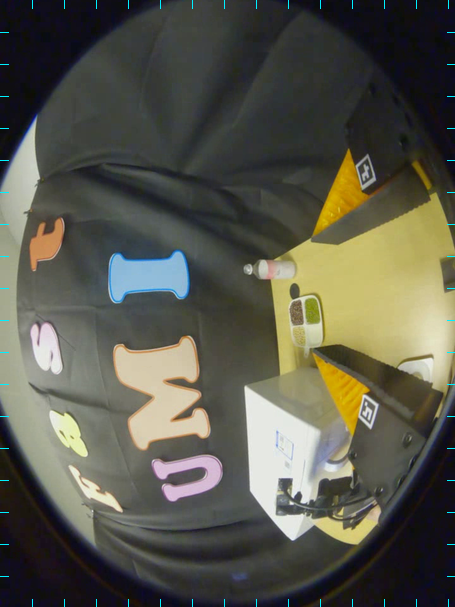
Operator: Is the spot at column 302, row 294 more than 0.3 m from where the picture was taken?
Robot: Yes.
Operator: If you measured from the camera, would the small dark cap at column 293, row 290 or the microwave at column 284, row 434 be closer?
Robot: The microwave sits closer.
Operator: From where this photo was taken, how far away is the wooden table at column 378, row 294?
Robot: The depth is 0.337 m.
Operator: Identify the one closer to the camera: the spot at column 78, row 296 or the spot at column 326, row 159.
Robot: The nearer one is the spot at column 78, row 296.
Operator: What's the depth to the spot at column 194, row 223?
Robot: It's about 0.681 m away.
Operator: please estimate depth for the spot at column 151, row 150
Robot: 0.534 m, roughly.
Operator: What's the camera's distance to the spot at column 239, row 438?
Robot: I'd say 0.668 m.
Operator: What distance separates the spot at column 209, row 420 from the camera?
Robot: About 0.634 m.
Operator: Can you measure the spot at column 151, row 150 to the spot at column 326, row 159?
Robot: About 0.818 m, straight-line.
